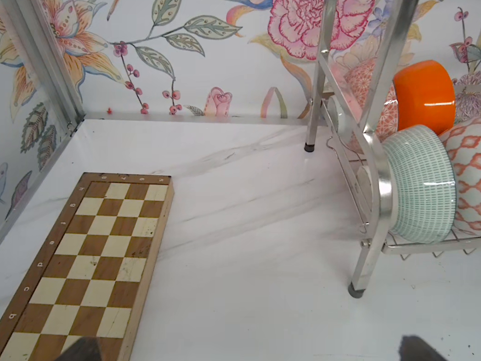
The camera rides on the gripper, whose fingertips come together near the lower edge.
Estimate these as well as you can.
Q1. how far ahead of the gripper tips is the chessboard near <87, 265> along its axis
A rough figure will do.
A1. Something like 19 cm.

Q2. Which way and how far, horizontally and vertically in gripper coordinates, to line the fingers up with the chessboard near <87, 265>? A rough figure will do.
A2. Move 17 cm left and 13 cm down.

